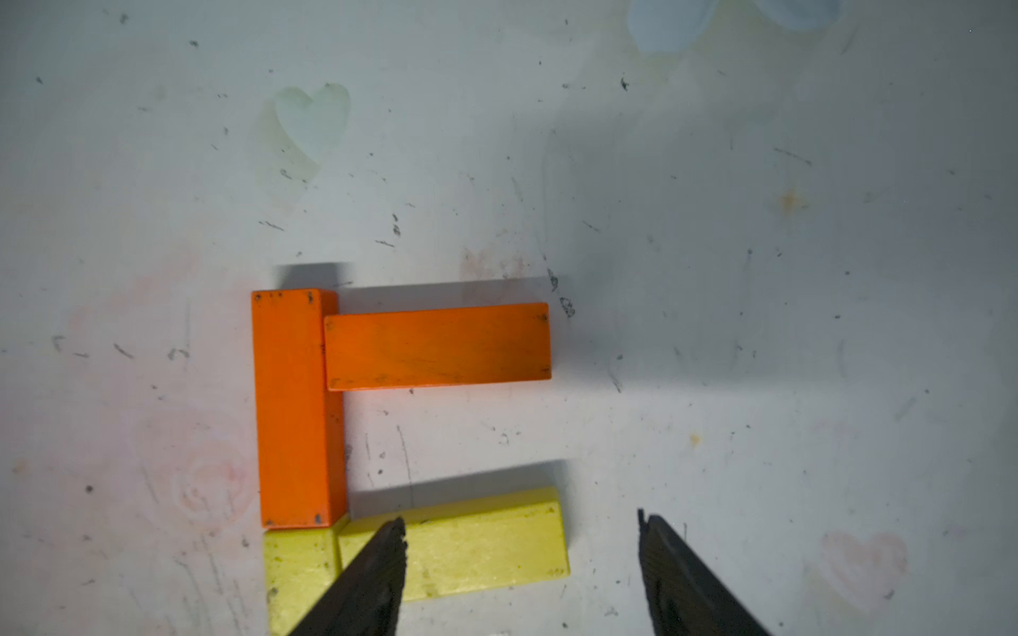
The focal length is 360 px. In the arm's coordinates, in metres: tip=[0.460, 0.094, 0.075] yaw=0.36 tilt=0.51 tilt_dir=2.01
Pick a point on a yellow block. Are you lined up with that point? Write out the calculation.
Yellow block: at (493, 541)
Where the gripper would land: (521, 462)
Error right in the image ≈ -0.011 m
Error up in the image ≈ -0.026 m
Image right, in the arm's axes = (cos(yaw), sin(yaw)) = (cos(0.36), sin(0.36)) = (0.936, 0.352)
Image up, in the arm's axes = (-sin(yaw), cos(yaw)) = (-0.352, 0.936)
Move = error right × image right + error up × image up = -0.011 × (0.936, 0.352) + (-0.026) × (-0.352, 0.936) = (-0.001, -0.028) m
New position = tip + move = (0.460, 0.094) + (-0.001, -0.028) = (0.459, 0.066) m
Distance to move = √((-0.001)² + (-0.028)²) = 0.028 m
Lined up (within 0.02 m)? 0.028 ≥ 0.02, so no
